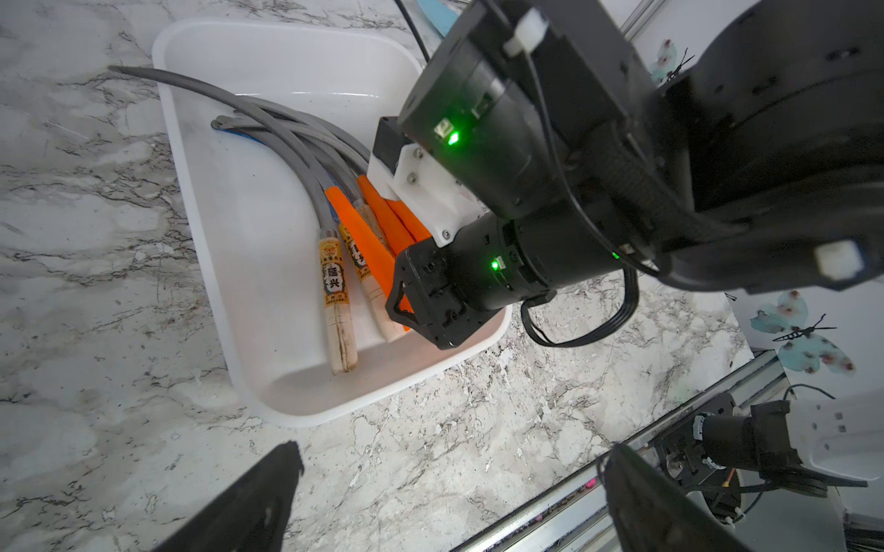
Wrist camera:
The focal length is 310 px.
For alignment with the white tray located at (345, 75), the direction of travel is left.
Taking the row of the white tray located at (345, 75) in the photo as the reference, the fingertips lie below it.
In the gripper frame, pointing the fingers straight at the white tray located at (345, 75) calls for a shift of 121mm to the left and 127mm up.
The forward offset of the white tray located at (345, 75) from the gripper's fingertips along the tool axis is 379mm.
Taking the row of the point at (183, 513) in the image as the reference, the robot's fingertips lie above it.
